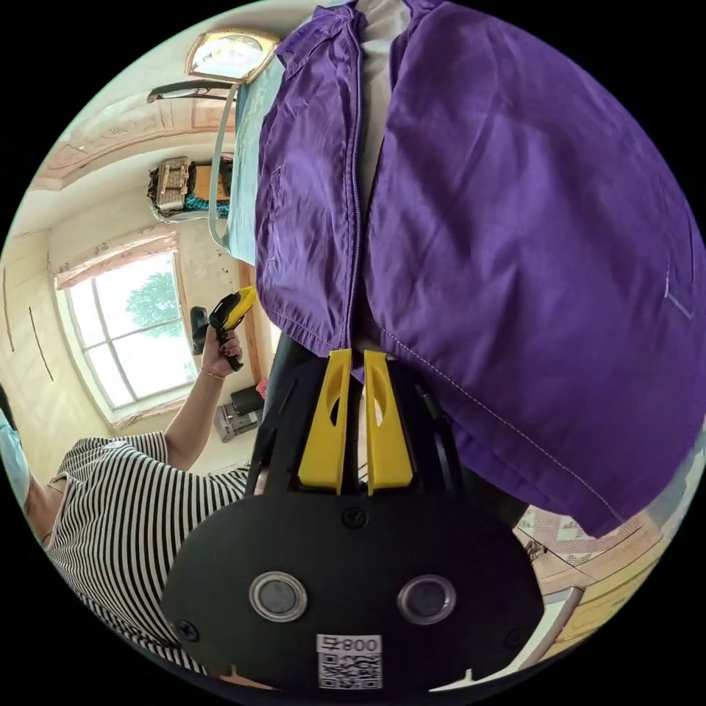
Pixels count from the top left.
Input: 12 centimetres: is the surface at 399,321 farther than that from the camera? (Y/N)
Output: Y
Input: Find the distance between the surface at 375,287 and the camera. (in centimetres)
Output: about 17.4 centimetres
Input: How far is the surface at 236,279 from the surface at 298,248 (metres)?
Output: about 3.073 metres
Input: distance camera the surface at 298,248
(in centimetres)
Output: about 24.3 centimetres
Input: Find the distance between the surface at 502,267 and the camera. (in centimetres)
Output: about 9.4 centimetres
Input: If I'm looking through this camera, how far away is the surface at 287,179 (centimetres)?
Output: about 25.0 centimetres
